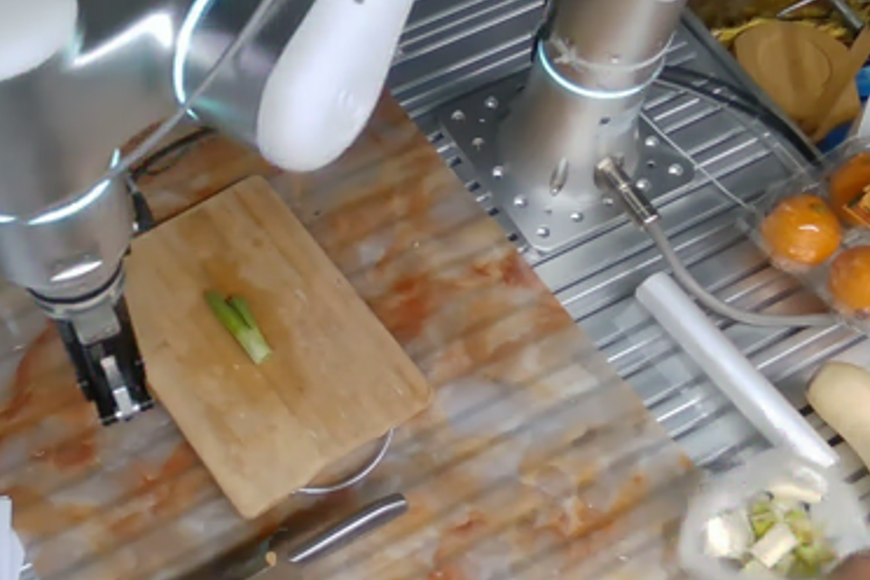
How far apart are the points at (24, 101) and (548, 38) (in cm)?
67.4
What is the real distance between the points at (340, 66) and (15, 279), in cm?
25.5
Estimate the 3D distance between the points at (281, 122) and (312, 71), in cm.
3.1
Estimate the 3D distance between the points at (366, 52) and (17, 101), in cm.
18.3
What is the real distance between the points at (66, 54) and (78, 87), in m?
0.023
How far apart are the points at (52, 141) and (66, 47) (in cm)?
5.6
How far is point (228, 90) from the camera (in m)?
0.578
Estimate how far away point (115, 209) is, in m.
0.665
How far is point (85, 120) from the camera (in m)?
0.587
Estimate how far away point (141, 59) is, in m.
0.579
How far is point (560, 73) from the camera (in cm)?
108.5
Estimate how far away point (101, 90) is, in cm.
57.8
